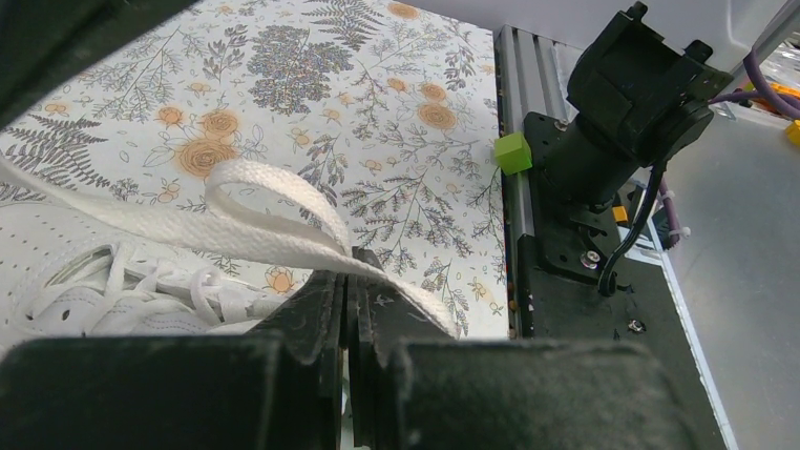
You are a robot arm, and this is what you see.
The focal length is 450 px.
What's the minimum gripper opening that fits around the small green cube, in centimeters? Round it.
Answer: 3
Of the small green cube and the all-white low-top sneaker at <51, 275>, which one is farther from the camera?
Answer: small green cube
